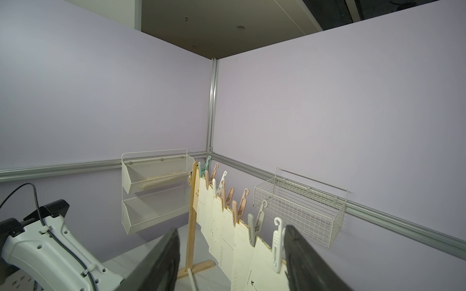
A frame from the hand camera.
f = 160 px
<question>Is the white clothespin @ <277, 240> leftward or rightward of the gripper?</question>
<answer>right</answer>
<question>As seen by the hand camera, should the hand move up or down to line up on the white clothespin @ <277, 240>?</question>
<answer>down</answer>
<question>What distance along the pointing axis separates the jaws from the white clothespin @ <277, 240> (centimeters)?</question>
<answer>9</answer>
